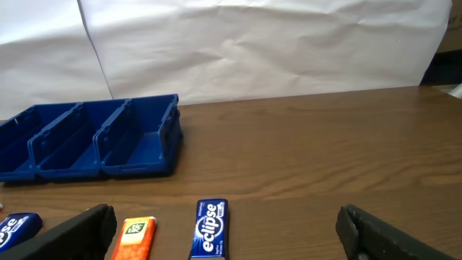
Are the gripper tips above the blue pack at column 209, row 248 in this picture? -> yes
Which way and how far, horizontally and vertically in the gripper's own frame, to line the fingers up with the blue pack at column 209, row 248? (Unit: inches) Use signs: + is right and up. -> (-1, -6)
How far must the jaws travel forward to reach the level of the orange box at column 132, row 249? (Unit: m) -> 0.09
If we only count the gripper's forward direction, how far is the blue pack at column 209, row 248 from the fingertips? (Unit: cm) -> 8
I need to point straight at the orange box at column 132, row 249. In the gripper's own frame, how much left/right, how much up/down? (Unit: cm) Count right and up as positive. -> (-11, -16)
